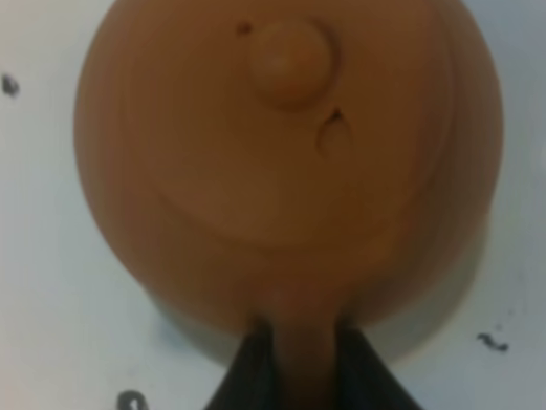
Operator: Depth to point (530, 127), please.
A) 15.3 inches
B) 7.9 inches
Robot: B
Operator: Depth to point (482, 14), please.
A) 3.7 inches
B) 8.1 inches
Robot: B
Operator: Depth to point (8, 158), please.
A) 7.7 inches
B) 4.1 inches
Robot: A
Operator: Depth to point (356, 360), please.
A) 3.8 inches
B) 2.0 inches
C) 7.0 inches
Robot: A
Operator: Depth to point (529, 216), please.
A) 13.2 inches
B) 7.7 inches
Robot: B
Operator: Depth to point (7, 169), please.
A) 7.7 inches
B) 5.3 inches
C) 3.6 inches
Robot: A
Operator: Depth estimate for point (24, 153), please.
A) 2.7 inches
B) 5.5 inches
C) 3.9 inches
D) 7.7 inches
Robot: D
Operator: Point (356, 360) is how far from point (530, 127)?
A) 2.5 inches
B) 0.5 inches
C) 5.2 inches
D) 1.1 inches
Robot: C
